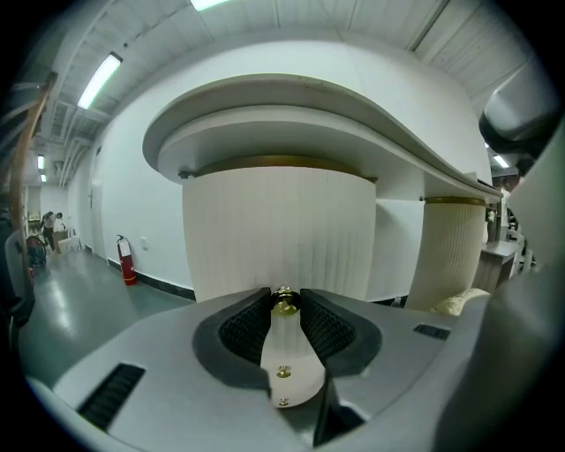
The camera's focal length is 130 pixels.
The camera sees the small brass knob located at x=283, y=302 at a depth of 10.2 centimeters.
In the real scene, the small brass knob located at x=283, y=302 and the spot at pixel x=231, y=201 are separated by 9.8 centimeters, point to point.
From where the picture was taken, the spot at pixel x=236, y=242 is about 11.7 centimeters away.
